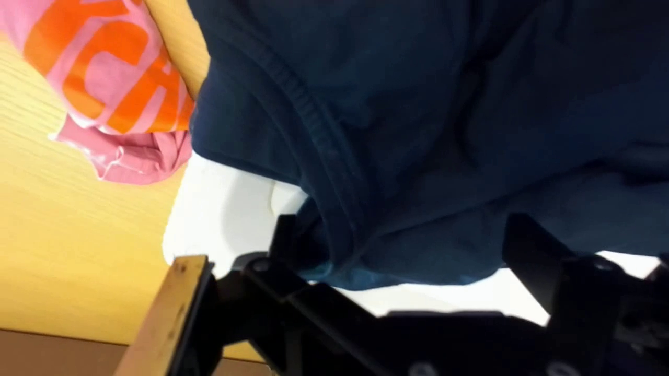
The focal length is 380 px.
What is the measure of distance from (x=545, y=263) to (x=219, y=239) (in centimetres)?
15.6

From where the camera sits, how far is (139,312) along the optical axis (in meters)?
0.428

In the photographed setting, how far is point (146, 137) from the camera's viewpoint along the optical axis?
12.72 inches

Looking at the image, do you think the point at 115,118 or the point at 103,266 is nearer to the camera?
the point at 115,118

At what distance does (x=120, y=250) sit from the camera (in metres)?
0.391

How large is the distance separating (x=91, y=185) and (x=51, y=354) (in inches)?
8.12

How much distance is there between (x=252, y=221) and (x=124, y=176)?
0.595ft

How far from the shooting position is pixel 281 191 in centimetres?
20.3

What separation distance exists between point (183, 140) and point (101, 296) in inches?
8.69

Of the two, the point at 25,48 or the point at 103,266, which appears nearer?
the point at 25,48

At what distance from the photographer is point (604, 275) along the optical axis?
0.104 metres

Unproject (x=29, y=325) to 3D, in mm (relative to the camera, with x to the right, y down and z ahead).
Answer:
(-339, 152, 427)

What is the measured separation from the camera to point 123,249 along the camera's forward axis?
1.282 feet

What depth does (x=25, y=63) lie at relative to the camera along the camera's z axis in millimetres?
309

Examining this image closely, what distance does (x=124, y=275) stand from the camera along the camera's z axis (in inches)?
15.93

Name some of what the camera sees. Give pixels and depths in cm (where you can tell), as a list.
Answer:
- navy garment (428, 120)
- pink cloth (104, 99): 25.7 cm
- storage bin (219, 209): 20.2 cm
- yellow wood-grain tabletop (72, 250): 38.8 cm

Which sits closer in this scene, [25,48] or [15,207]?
[25,48]

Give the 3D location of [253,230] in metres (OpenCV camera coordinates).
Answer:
(-0.044, 0.022, 0.209)
